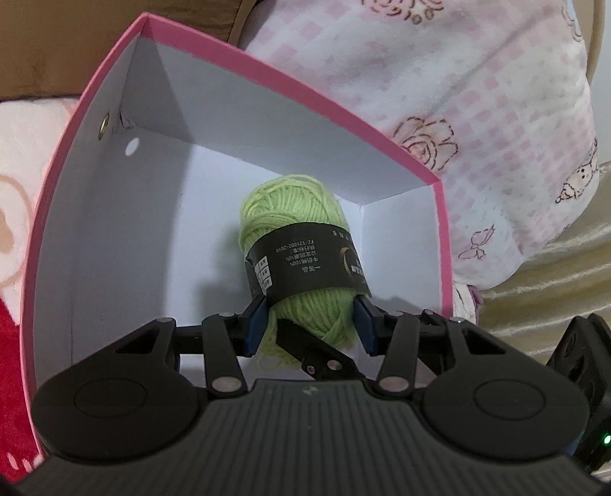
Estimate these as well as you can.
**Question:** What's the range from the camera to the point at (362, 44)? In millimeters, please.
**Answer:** 193

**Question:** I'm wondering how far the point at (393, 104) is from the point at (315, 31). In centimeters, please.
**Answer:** 9.9

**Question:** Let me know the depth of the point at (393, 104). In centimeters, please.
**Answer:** 23.9

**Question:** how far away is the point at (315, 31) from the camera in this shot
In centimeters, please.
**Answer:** 19.6

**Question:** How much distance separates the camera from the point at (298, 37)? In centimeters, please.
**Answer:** 20.2

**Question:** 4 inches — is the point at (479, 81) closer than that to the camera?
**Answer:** no

